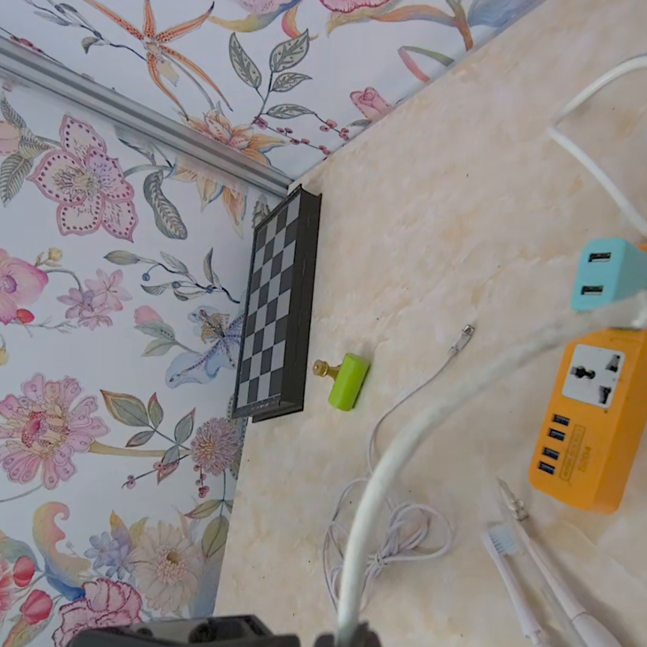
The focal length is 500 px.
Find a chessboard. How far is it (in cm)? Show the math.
Position in the image: (275, 308)
Opposite edges: (264, 420), (295, 188)
Size in the image = √((295 - 264)² + (420 - 188)²) = 234 px
Physical size ≈ 32.8 cm
Distance = focal length × physical size / size in the image = 500 × 32.8 / 234 = 70.1 cm
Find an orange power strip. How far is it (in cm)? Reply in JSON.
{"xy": [600, 425], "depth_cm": 31.1}
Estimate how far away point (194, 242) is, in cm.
85.7
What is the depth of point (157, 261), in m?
0.824
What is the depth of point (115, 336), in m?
0.784
